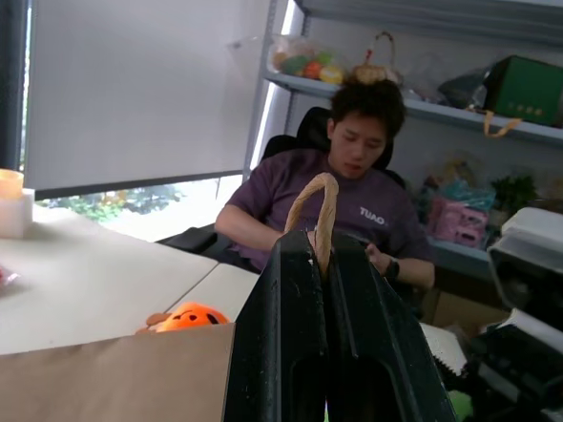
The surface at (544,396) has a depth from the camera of 16 cm.
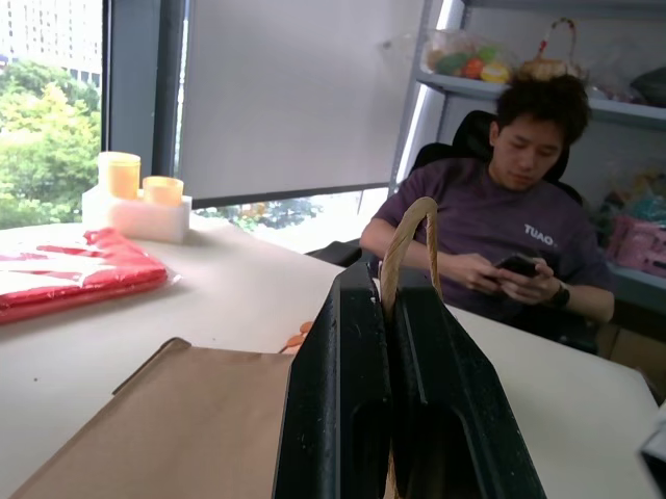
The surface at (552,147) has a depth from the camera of 86 cm.
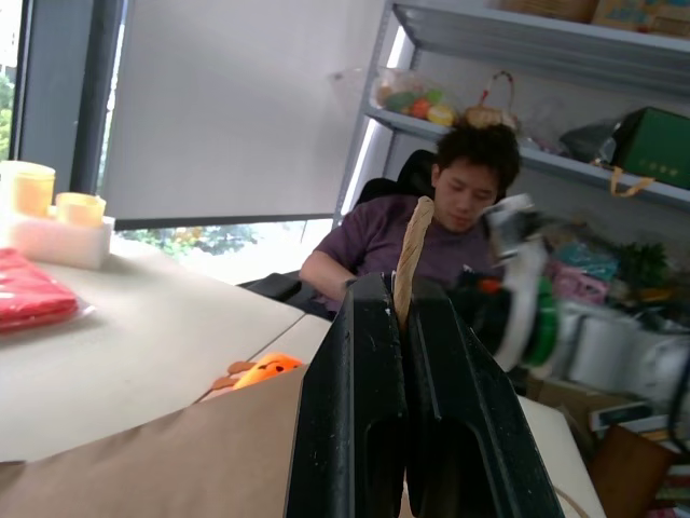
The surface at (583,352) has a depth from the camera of 30 cm.
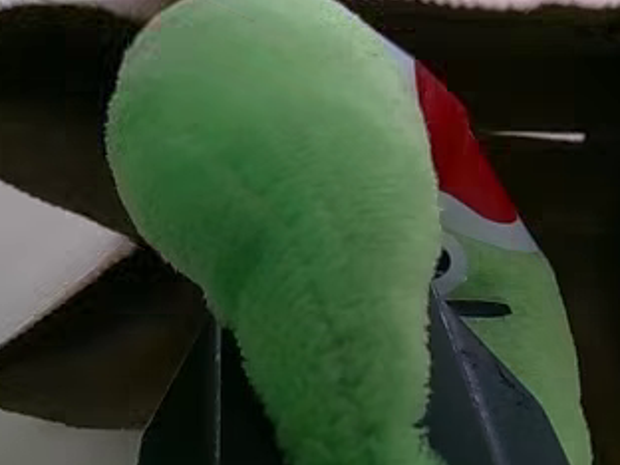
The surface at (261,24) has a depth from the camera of 8 cm.
